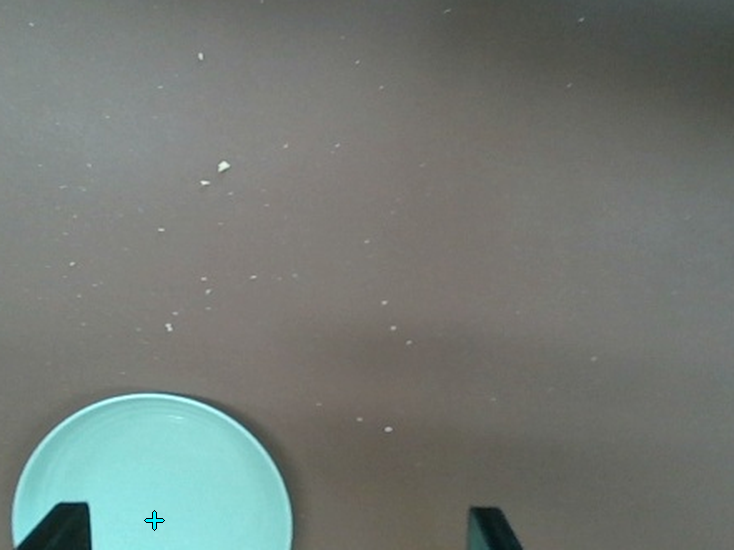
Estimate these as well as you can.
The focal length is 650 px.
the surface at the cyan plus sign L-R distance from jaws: 11.8 cm to the left.
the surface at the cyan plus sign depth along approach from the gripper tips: 30.5 cm.
